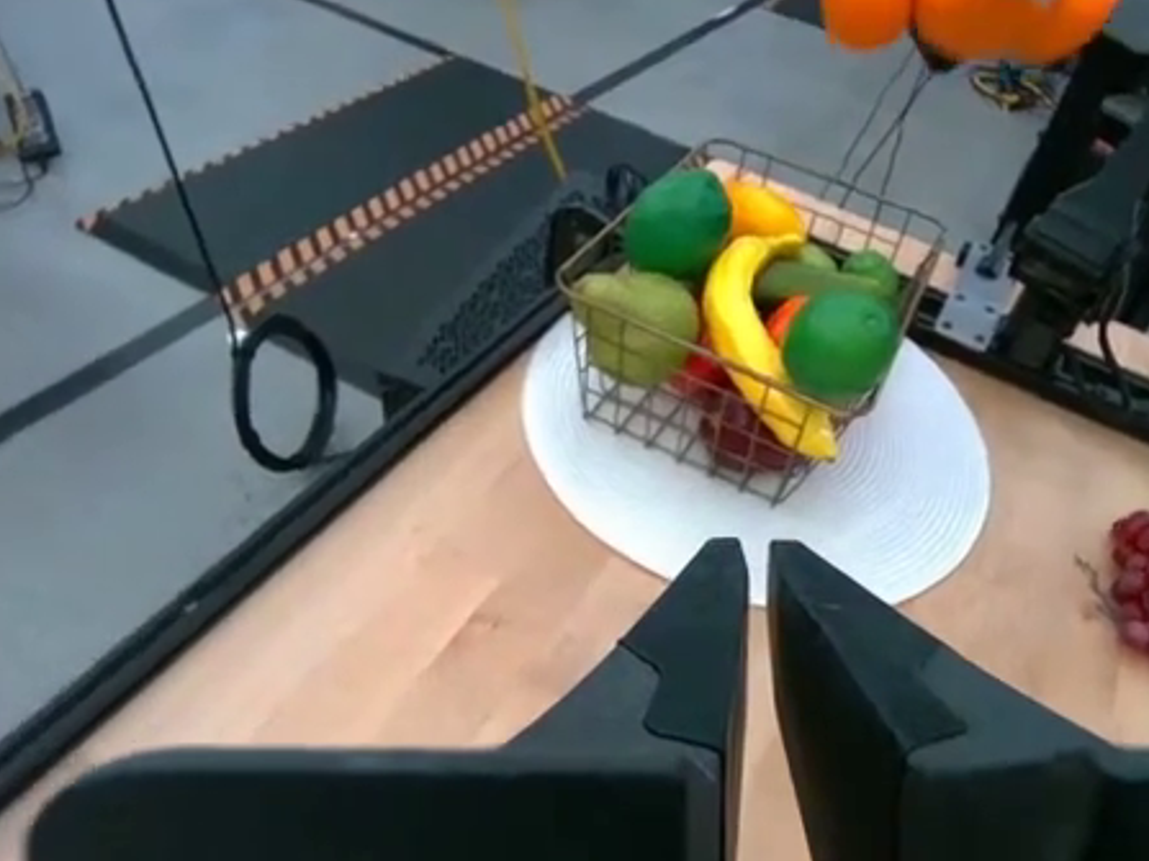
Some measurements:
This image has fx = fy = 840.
In the picture, would the pear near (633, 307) be moved right or left to get to the green lime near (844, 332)? Answer: right
The gripper's maximum opening is 0.04m. Is the pear narrow enough to go between the fingers? Answer: no
Does the green lime have a width above 0.085m? Answer: no
Does the cucumber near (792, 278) have to move left or right to be centred horizontally in the picture? Answer: left
If the banana near (741, 343) marks the destination, how far should the pear near (633, 307) travel left/right, up/down and forward/back as the camera sees it? Report lengths in m. Use signs: + is right and down and forward. Answer: [0.07, 0.02, 0.01]
